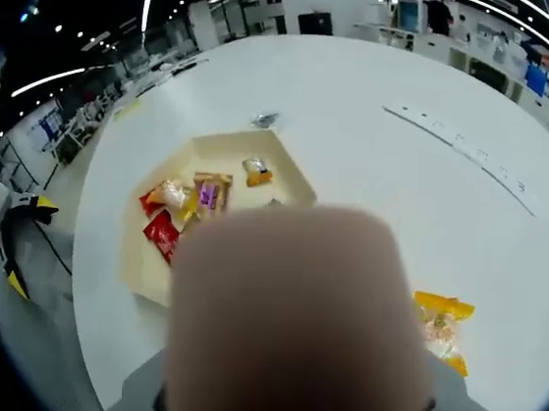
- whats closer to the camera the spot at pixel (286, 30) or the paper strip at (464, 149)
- Going with the paper strip at (464, 149).
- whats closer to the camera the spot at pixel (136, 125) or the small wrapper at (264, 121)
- Going with the small wrapper at (264, 121).
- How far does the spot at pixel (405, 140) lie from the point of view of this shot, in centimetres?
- It's about 21.9 centimetres away.
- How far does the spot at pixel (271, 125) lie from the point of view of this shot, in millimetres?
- 275 millimetres, roughly.
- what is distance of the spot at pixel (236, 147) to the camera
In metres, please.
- Somewhere near 0.239 metres.
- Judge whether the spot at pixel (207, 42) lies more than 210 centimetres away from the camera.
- Yes
